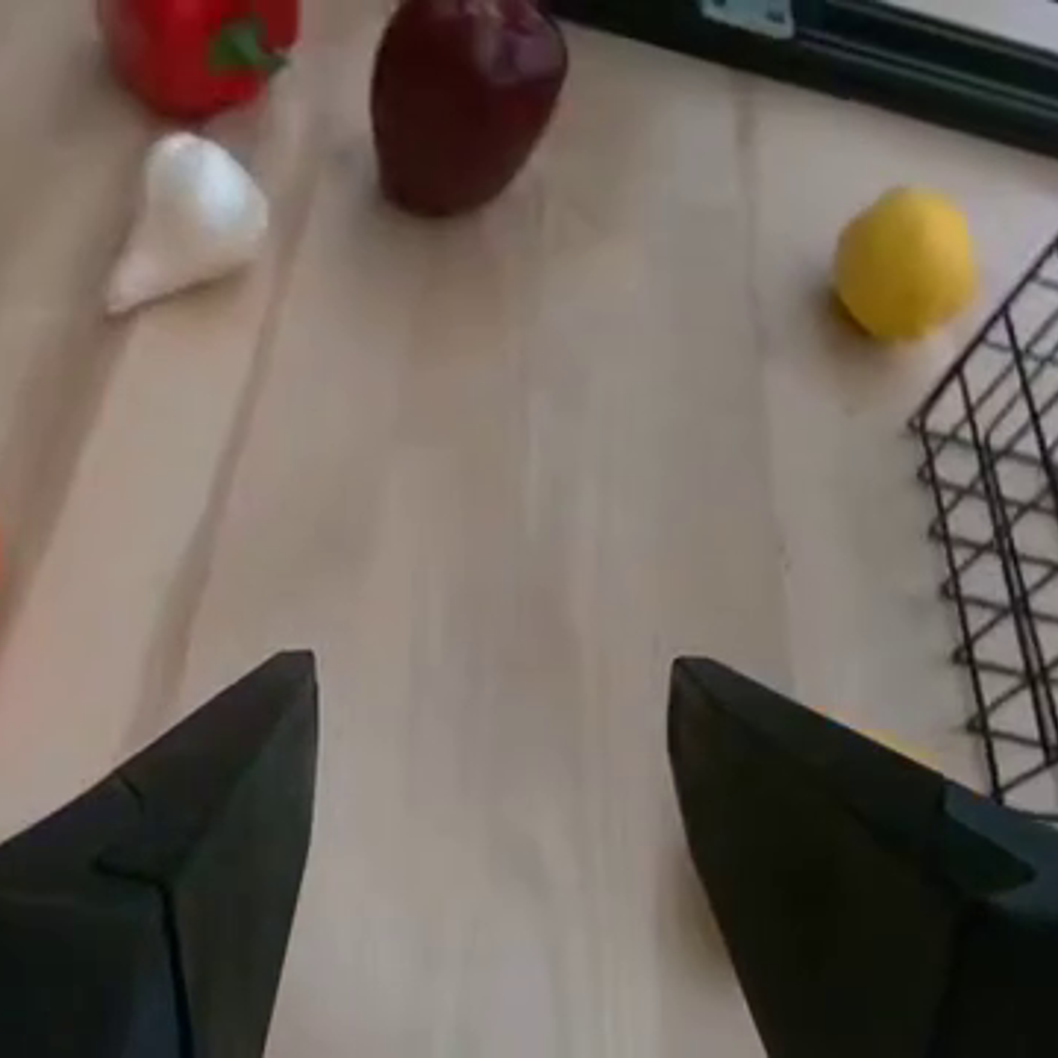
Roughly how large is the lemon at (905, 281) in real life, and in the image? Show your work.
Physical span ≈ 6.0 cm
Opposite edges: (905, 189), (905, 339)
Span in the image = 339 - 189 = 150 px
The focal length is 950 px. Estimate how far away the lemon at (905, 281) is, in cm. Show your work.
Depth = focal length * physical span / span in the image = 950 * 6.0 / 150 = 38.0 cm
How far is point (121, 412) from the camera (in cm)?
30.4
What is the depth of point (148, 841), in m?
0.064
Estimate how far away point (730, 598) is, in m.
0.316
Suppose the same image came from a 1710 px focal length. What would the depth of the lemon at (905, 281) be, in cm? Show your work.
Depth = focal length * physical span / span in the image = 1710 * 6.0 / 150 = 68.4 cm
